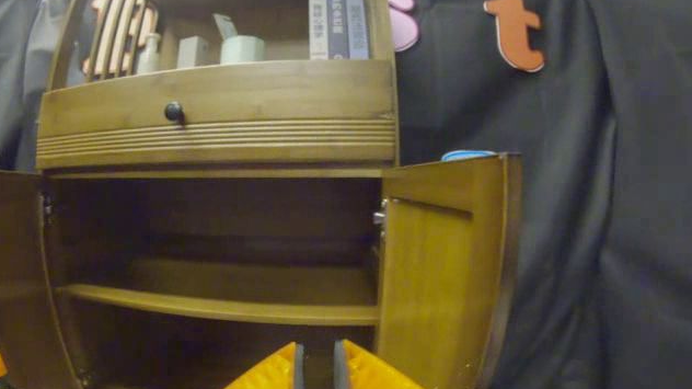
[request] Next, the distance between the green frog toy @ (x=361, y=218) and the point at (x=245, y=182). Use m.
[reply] I can't see the green frog toy here.
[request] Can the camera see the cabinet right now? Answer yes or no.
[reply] Yes
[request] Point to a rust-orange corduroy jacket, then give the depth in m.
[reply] This image doesn't seem to have a rust-orange corduroy jacket in it.
